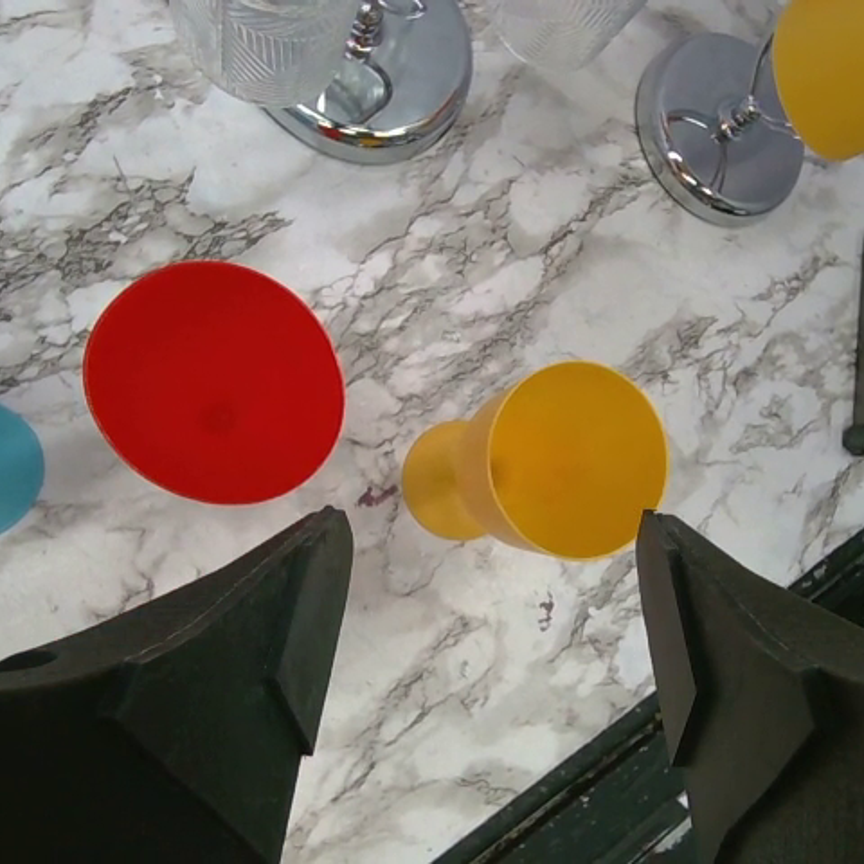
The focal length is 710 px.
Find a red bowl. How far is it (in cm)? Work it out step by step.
Location: (213, 377)
Edges: (124, 291), (308, 476)
Size in pixels = sqrt((308 - 124)^2 + (476 - 291)^2) = 261 px
Physical size ≈ 8.5 cm
Depth = focal length * physical size / size in pixels = 710 * 8.5 / 261 = 23.1 cm
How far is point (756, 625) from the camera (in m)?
0.09
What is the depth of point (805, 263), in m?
0.57
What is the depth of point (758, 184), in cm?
53.6
